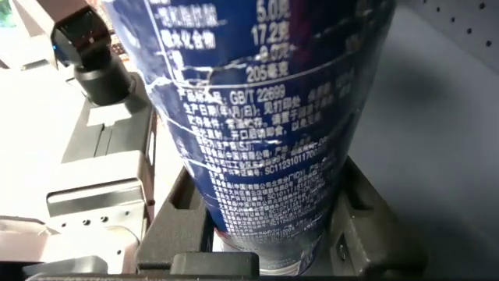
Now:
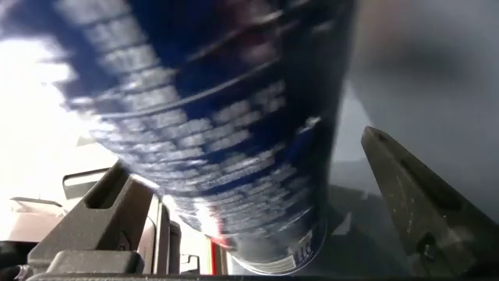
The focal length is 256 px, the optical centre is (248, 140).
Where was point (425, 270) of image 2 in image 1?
on the gripper
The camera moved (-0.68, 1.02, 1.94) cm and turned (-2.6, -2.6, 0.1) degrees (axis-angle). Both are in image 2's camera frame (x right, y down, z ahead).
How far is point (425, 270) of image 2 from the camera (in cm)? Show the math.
In image 1: it moves with the camera, so can't triangulate
Depth by eye ≈ 7.8 cm
